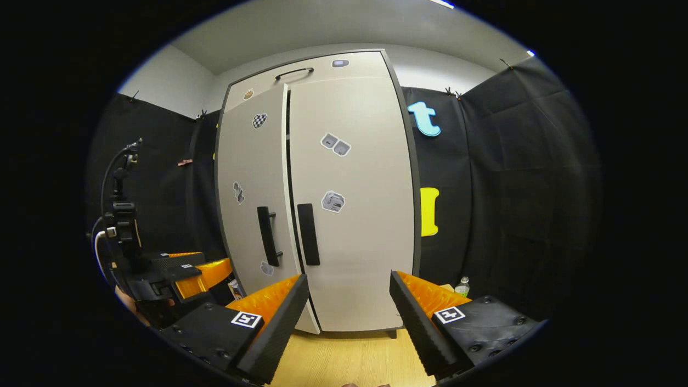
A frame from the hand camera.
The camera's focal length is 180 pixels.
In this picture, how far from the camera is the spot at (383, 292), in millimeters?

It's roughly 378 millimeters from the lens.

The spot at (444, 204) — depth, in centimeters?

Looks like 94.2 centimeters.

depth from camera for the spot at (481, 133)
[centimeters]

I'd say 76.7 centimeters.

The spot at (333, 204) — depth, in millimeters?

It's roughly 370 millimeters from the lens.

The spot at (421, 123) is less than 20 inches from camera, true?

No

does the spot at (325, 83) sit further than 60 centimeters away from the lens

No

